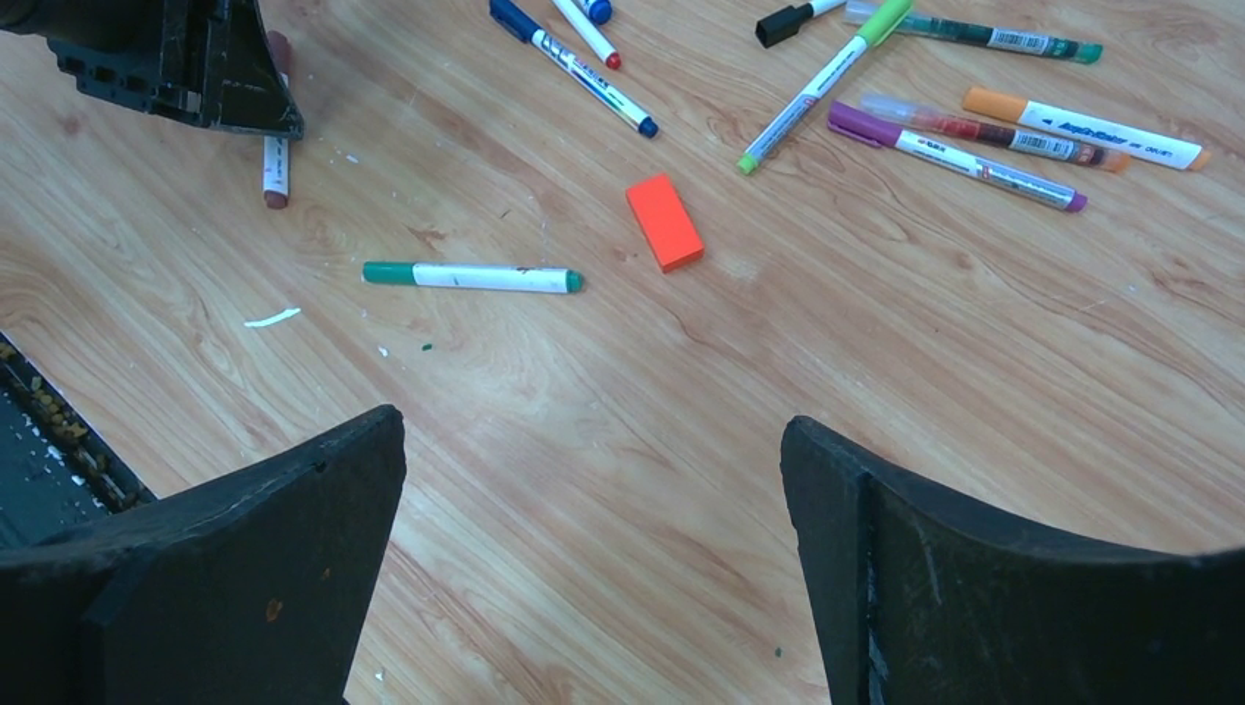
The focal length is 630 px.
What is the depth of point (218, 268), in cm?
37.0
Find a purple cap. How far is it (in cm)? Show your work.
Position in the image: (880, 132)
Opposite edges: (829, 113), (896, 140)
Apparent size = sqrt((896 - 829)^2 + (140 - 113)^2) = 72 px
Physical size ≈ 3.9 cm
Depth = focal length * physical size / apparent size = 630 * 3.9 / 72 = 34.1 cm
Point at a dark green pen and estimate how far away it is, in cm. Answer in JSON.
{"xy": [1009, 40], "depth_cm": 35.5}
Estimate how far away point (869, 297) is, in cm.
33.1
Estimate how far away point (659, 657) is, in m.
0.296
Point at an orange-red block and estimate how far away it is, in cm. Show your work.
Position in the image: (655, 201)
Opposite edges: (644, 181), (685, 263)
Apparent size = sqrt((685 - 644)^2 + (263 - 181)^2) = 92 px
Physical size ≈ 5.2 cm
Depth = focal length * physical size / apparent size = 630 * 5.2 / 92 = 35.6 cm
